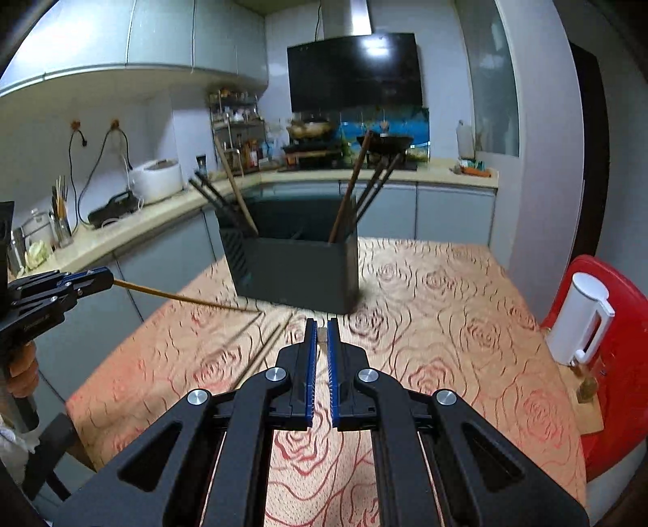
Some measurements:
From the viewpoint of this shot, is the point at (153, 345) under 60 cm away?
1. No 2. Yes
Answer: 2
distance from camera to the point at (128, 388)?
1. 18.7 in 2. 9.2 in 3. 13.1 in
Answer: 2
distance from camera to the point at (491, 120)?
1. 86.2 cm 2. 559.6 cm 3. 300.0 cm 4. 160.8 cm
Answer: 1
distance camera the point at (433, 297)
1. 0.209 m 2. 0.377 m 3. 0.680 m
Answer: 2
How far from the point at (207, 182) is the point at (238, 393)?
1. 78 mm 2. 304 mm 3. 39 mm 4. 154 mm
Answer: 2
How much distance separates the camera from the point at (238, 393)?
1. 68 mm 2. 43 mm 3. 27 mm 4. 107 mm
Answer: 1
